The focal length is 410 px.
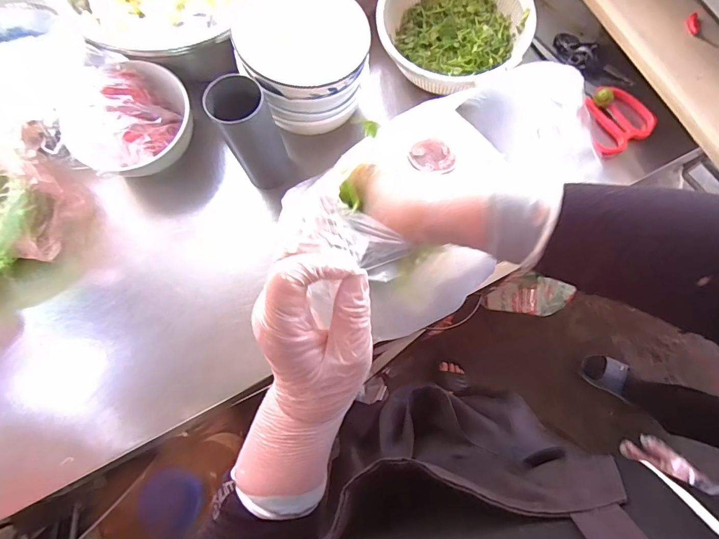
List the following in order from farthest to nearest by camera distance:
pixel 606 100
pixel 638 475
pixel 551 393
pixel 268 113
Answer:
pixel 551 393
pixel 606 100
pixel 268 113
pixel 638 475

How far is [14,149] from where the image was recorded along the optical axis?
18.99 inches

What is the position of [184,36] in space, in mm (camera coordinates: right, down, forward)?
(-240, -321, 589)

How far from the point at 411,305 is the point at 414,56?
0.36 m

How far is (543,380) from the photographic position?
1.15 meters

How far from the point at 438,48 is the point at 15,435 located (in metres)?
0.75

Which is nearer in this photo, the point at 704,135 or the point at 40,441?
the point at 704,135

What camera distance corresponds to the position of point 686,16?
1.589 ft

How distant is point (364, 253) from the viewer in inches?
9.63

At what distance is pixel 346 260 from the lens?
0.24m

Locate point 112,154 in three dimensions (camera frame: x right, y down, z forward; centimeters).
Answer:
(-29.8, -13.9, 52.0)

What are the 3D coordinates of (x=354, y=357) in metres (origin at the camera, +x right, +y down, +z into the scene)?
(-0.002, 0.053, 0.244)

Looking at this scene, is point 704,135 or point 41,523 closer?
point 704,135

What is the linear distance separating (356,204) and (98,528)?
138.5 centimetres

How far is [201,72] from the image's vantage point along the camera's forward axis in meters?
0.59

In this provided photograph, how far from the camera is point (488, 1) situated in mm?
555

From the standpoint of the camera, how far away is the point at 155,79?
0.53 metres

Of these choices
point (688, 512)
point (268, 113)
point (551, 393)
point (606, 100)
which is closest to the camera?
point (688, 512)

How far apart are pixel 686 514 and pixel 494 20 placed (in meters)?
0.59

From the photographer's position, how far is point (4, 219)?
1.500 ft

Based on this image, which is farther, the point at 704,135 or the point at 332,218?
the point at 704,135

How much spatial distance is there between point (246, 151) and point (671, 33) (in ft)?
1.75

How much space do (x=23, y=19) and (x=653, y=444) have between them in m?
1.30
